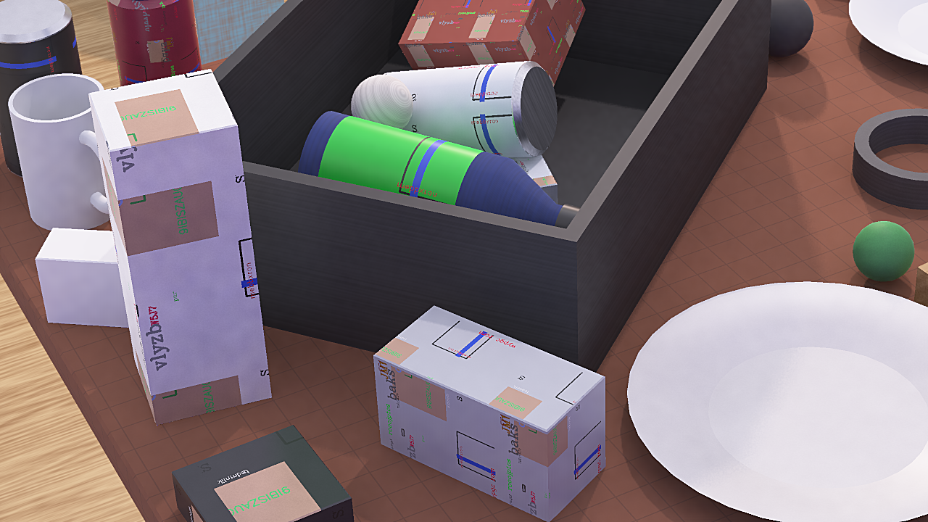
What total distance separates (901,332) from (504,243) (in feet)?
0.871

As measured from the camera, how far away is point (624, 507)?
115.9 cm

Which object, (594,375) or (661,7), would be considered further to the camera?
(661,7)

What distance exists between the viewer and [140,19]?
1.483 m

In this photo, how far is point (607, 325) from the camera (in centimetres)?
126.5

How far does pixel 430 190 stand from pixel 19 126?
0.293m

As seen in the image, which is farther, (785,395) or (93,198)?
(93,198)

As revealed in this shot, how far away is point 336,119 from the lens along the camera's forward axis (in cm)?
134.6

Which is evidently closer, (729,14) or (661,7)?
(729,14)

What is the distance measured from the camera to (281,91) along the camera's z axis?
1.425m

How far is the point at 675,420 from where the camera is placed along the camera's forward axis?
47.35 inches

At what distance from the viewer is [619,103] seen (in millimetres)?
1520

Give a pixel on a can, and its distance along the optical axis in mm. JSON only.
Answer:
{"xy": [485, 106], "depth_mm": 1374}

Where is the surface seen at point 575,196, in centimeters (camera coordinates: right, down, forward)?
(7.8, -4.5, 141.9)

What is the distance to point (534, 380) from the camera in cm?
114.7

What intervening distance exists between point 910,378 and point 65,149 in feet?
1.915

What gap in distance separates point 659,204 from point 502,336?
19.0 cm

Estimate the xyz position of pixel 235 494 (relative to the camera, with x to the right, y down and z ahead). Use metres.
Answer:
(-0.129, 0.132, 1.139)
